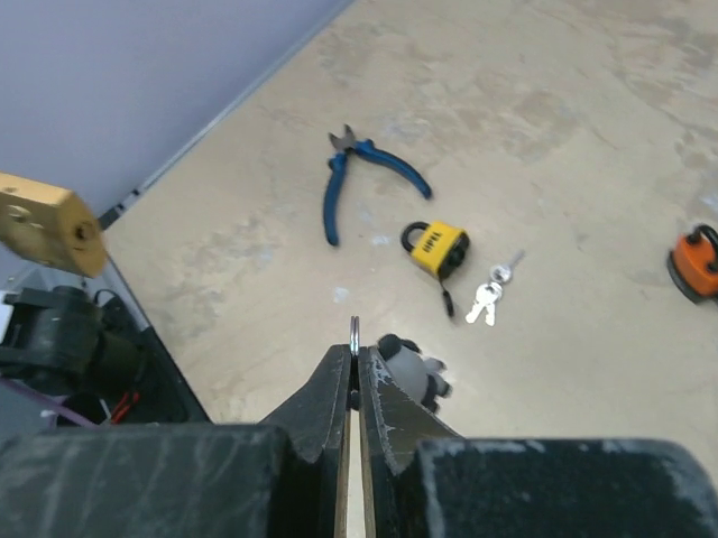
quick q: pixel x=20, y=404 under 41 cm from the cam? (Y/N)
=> N
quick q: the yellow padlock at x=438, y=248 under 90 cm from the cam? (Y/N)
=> Y
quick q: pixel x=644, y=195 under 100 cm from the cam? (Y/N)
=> Y
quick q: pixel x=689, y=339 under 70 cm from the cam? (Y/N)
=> Y
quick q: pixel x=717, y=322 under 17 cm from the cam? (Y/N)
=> N
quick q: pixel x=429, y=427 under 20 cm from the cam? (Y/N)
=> Y
